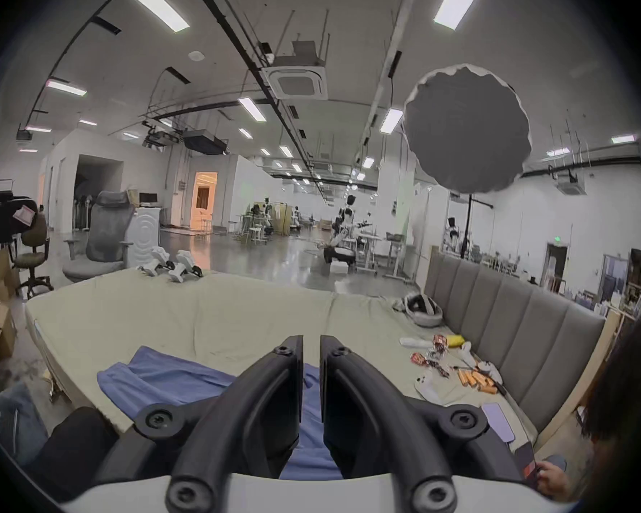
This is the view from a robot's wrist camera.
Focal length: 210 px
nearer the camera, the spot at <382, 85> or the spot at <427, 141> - The spot at <427, 141>
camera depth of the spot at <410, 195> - 3.8 m
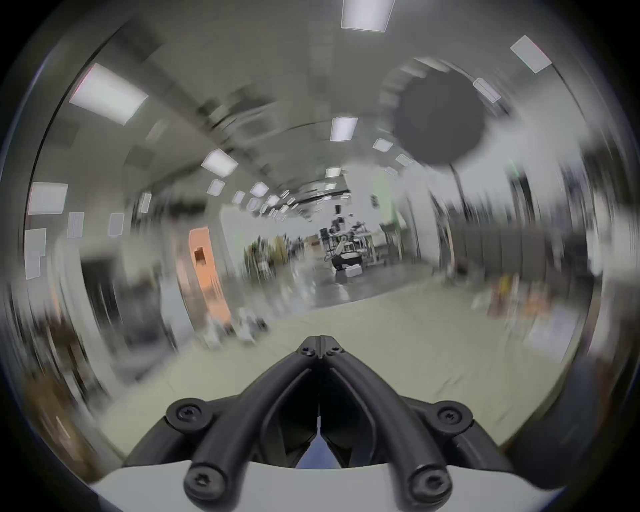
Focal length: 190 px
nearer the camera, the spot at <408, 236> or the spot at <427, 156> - The spot at <427, 156>
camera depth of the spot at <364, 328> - 0.9 m
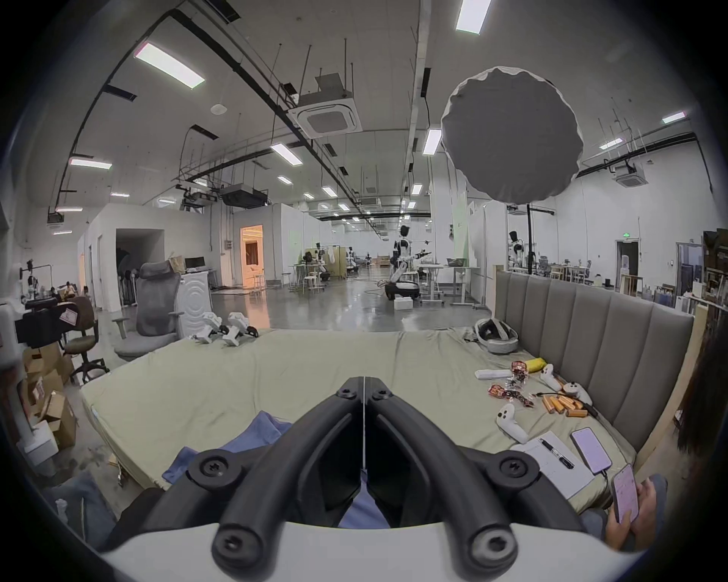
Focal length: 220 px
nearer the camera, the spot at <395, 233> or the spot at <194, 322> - The spot at <194, 322>
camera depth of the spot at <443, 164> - 5.6 m
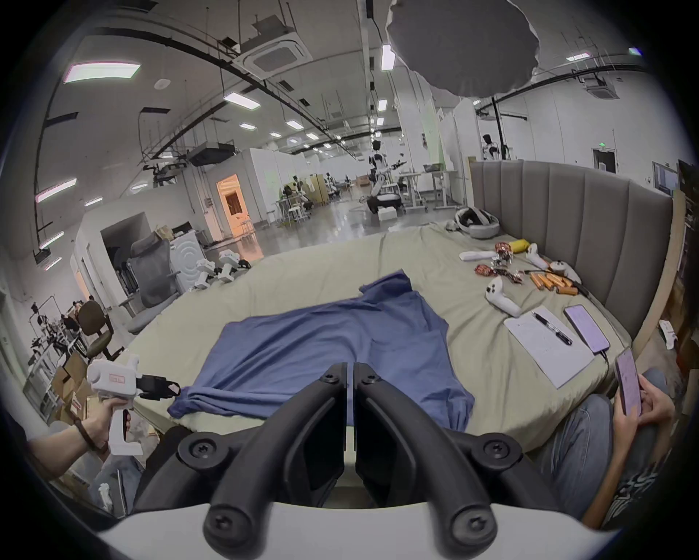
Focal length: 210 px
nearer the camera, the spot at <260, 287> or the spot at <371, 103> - The spot at <260, 287>
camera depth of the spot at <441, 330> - 0.4 m
